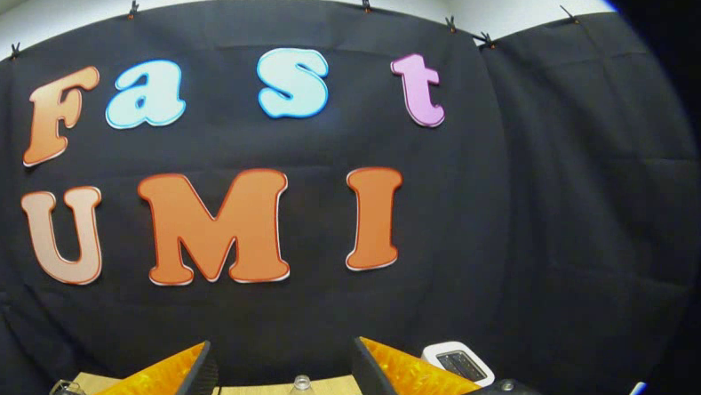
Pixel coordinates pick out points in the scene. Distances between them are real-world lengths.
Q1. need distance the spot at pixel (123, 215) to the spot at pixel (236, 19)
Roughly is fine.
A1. Around 29 inches.

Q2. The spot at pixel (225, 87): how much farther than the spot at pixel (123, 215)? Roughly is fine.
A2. Around 4 inches.

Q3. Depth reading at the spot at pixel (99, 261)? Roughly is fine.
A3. Around 20 inches.

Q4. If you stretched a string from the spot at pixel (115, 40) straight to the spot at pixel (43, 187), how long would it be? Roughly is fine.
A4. Around 22 inches.

